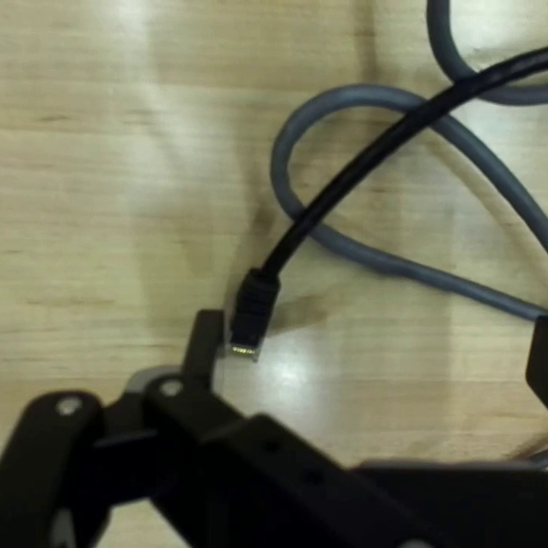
What does the black plug measure across? (in cm) Roughly is fine. Number only.
1

Give the 3D distance separating the black plug at (253,307) and the wooden table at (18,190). (in cm) Roughly is fine. Number only.
8

Need depth of the wooden table from the camera. (in cm) Roughly is fine. Number only.
17

